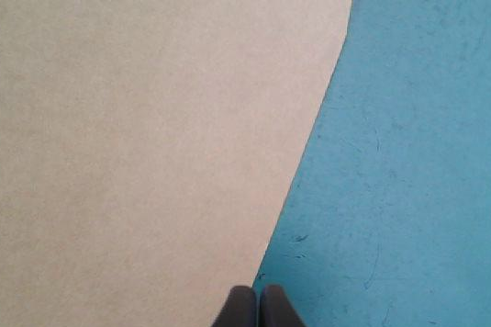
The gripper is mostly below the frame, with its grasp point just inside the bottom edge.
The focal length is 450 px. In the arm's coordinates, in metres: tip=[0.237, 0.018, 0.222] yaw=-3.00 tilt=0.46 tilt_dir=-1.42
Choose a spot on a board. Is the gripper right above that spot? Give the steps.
Board: at (122, 165)
Going straight down, the gripper lands at: (250, 278)
Offset right in the image ~ -0.075 m
Offset up in the image ~ 0.062 m
Image right, in the arm's axes = (cos(yaw), sin(yaw)) = (cos(-3.00), sin(-3.00)) = (-0.990, -0.141)
Image up, in the arm's axes = (-sin(yaw), cos(yaw)) = (0.141, -0.990)
Move = offset right * image right + offset up * image up = -0.075 * (-0.990, -0.141) + 0.062 * (0.141, -0.990) = (0.083, -0.051) m
Target = tip + move = (0.237, 0.018) + (0.083, -0.051) = (0.320, -0.033) m
Length of the move = sqrt(0.083**2 + (-0.051)**2) = 0.097 m
Lined up (within 0.02 m)? 0.097 >= 0.02, so no
